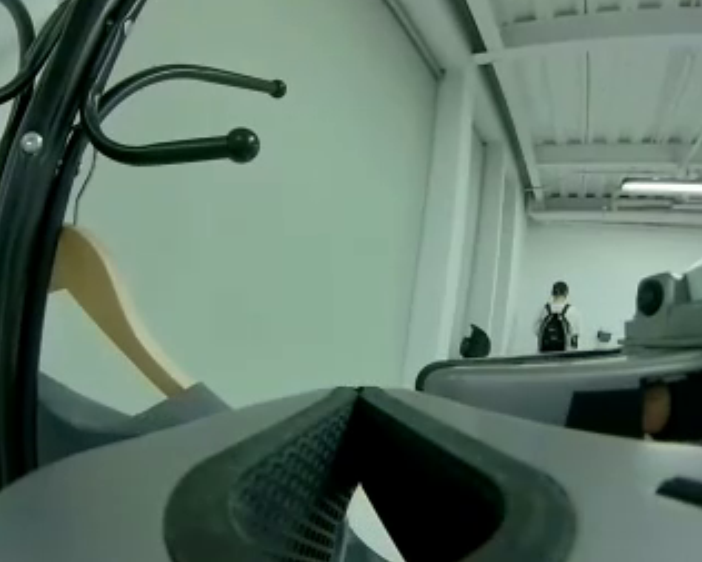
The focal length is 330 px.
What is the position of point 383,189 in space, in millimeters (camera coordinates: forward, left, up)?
(1344, -134, 376)

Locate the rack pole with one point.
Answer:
[9, 267]

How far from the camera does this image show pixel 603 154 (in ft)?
8.523

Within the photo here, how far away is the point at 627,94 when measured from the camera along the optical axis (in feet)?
6.002

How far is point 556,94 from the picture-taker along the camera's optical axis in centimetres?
207.0

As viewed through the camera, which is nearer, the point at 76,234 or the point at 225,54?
the point at 76,234

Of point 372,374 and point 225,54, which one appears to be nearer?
point 225,54

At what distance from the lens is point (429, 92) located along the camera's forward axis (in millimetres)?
1636

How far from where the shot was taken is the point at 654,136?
2245mm

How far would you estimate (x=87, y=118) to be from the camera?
16.0 cm

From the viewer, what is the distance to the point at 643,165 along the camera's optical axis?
96.60 inches

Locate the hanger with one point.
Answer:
[114,305]

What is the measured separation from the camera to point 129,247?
1.909 ft

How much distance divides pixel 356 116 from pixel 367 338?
88.6 cm

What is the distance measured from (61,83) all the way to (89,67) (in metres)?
0.025

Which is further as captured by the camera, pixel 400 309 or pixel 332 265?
pixel 400 309

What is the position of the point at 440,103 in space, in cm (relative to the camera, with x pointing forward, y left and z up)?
(169.6, -51.5, 100.1)

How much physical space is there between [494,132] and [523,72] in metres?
0.529

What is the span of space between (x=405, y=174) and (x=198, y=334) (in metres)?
1.148
